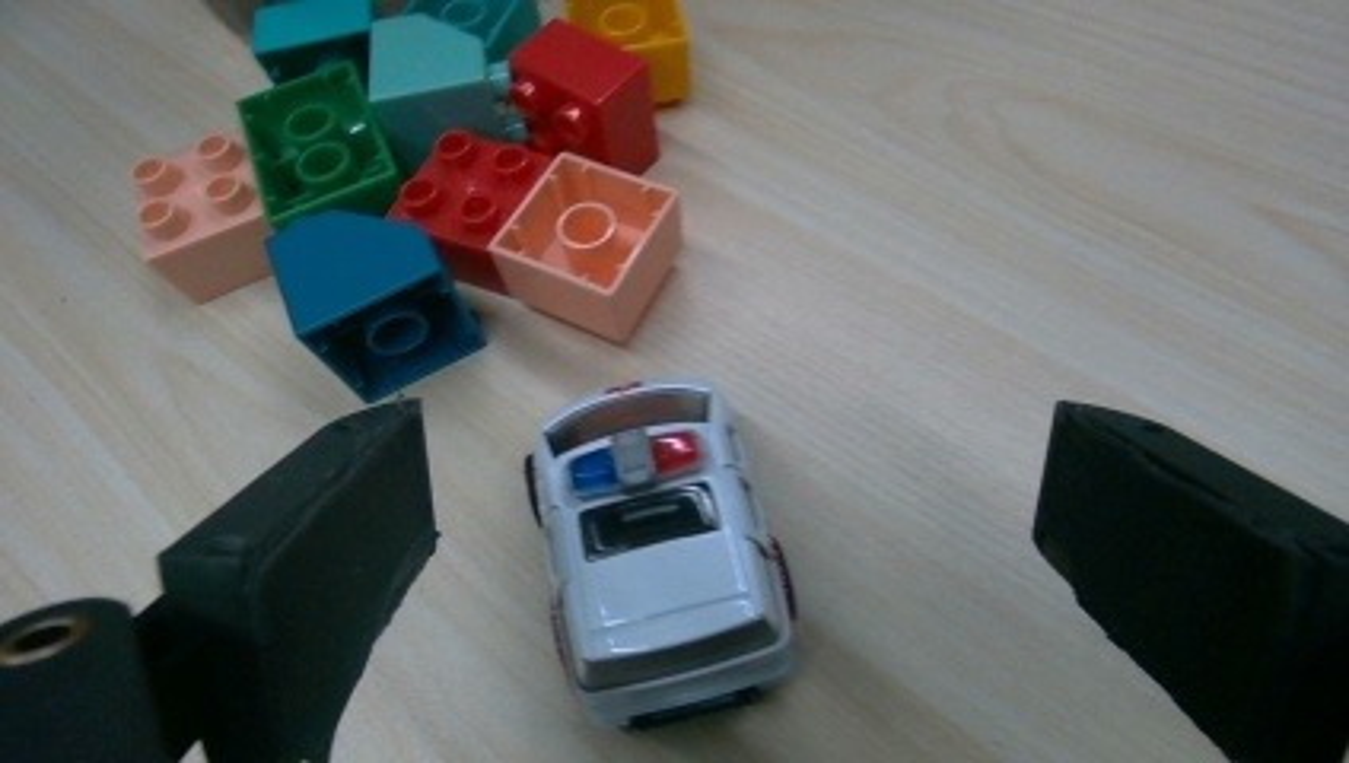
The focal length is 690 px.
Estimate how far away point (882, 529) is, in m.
0.142
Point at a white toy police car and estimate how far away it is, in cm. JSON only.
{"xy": [660, 551], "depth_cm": 10.3}
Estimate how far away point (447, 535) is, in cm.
14.6
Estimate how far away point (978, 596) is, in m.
0.134
